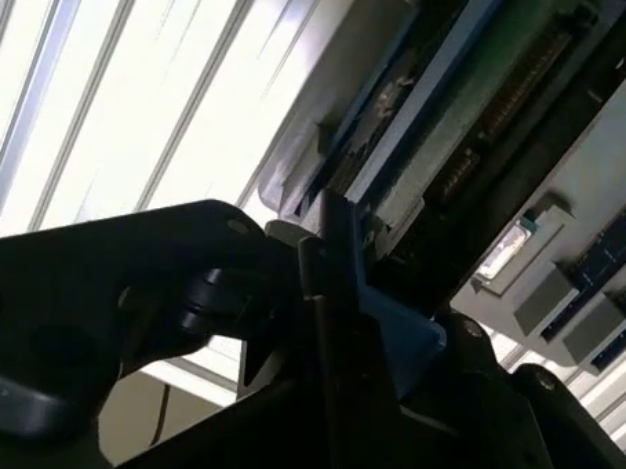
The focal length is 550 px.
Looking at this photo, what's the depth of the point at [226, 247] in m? about 0.104 m
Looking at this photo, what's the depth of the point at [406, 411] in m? about 0.087 m
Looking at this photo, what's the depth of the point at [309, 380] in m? about 0.082 m
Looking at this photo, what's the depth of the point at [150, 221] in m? about 0.100 m
